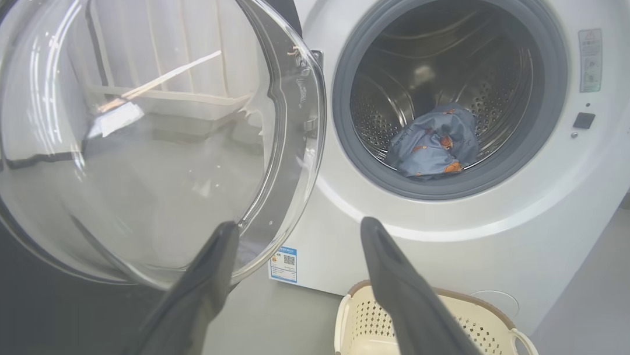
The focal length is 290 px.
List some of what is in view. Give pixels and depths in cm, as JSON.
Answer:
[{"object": "clothes", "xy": [432, 150], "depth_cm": 54.1}]

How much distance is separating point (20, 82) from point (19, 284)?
0.134 m

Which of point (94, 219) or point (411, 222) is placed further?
point (411, 222)

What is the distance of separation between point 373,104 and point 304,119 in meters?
0.524

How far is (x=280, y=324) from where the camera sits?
597mm

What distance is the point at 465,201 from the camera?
1.634 feet

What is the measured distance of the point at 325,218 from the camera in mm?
566

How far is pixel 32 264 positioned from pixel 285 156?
269 millimetres

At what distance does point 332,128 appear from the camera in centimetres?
50.5

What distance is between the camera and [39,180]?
170 millimetres

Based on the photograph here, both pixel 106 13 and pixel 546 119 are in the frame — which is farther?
pixel 546 119

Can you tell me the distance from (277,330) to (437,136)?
1.684 ft

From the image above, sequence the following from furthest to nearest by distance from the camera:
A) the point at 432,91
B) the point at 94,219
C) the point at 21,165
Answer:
1. the point at 432,91
2. the point at 94,219
3. the point at 21,165

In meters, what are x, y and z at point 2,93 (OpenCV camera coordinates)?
(-0.174, -0.048, 0.149)

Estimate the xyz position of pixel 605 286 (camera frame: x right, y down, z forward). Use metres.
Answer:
(0.789, 0.292, 0.723)

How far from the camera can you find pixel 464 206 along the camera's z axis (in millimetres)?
501

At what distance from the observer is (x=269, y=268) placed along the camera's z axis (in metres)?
0.676

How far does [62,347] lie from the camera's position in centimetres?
20.7
